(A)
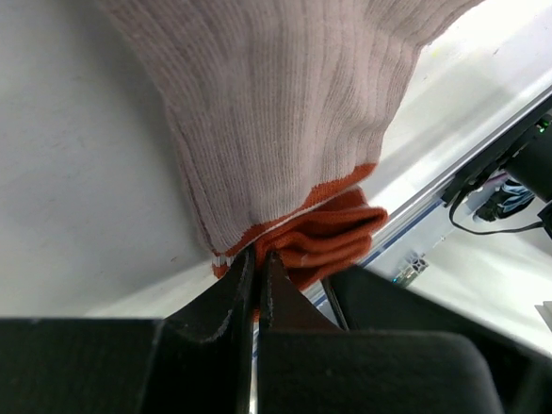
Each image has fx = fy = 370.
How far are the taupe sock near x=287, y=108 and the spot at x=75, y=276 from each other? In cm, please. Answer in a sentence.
The taupe sock near x=287, y=108 and the spot at x=75, y=276 sit about 7.2 centimeters from each other.

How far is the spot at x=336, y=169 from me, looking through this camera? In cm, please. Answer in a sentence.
Looking through the camera, the spot at x=336, y=169 is about 14.3 centimeters away.

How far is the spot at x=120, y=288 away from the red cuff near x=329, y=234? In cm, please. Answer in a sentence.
The actual distance between the spot at x=120, y=288 and the red cuff near x=329, y=234 is close to 8.7 centimeters.

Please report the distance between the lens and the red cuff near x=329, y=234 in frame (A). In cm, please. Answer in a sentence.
The red cuff near x=329, y=234 in frame (A) sits 16.1 centimeters from the camera.

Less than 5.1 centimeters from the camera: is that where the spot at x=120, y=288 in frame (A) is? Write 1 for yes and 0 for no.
0

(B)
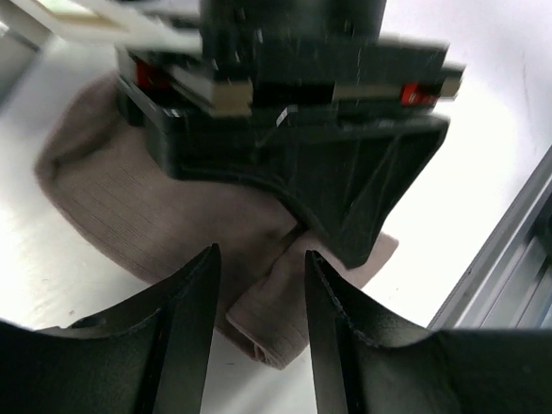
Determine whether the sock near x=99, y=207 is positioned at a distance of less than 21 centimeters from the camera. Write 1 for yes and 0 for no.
1

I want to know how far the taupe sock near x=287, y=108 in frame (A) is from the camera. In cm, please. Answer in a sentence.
Relative to the camera, the taupe sock near x=287, y=108 in frame (A) sits at a depth of 9.9 centimeters.

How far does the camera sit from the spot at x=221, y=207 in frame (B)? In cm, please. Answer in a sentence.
The camera is separated from the spot at x=221, y=207 in frame (B) by 17.0 centimeters.

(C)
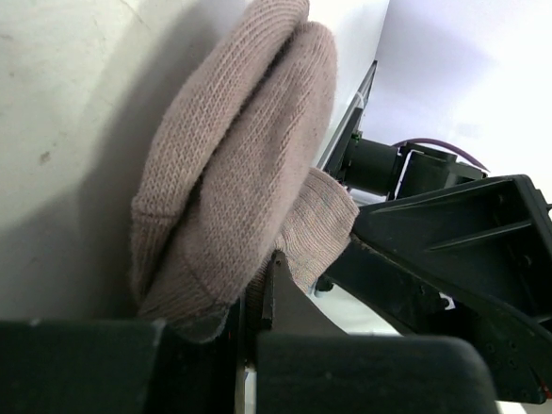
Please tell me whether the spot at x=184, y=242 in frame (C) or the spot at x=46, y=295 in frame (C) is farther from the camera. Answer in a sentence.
When the spot at x=184, y=242 in frame (C) and the spot at x=46, y=295 in frame (C) are compared by camera distance, the farther is the spot at x=184, y=242 in frame (C).

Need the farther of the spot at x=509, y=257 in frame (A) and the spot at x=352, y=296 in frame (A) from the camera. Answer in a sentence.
When the spot at x=509, y=257 in frame (A) and the spot at x=352, y=296 in frame (A) are compared by camera distance, the farther is the spot at x=509, y=257 in frame (A).

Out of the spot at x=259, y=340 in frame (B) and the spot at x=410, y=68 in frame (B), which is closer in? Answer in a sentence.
Checking the spot at x=259, y=340 in frame (B) against the spot at x=410, y=68 in frame (B), the one with less depth is the spot at x=410, y=68 in frame (B).

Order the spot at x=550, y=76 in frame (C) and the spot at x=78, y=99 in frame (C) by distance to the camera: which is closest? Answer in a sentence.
Between the spot at x=550, y=76 in frame (C) and the spot at x=78, y=99 in frame (C), the one closer to the camera is the spot at x=78, y=99 in frame (C).

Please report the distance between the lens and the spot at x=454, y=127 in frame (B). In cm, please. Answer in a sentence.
The distance between the camera and the spot at x=454, y=127 in frame (B) comes out to 27.8 centimeters.

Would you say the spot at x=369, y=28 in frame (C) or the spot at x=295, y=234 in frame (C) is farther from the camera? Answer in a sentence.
Of the spot at x=369, y=28 in frame (C) and the spot at x=295, y=234 in frame (C), the one farther from the camera is the spot at x=369, y=28 in frame (C).

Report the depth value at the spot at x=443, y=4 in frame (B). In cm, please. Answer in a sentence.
The photo places the spot at x=443, y=4 in frame (B) at a depth of 29.9 centimeters.

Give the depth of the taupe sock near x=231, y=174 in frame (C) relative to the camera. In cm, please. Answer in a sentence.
The estimated depth of the taupe sock near x=231, y=174 in frame (C) from the camera is 8.3 centimeters.

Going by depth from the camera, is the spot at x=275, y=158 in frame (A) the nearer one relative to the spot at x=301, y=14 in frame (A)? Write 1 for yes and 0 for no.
0

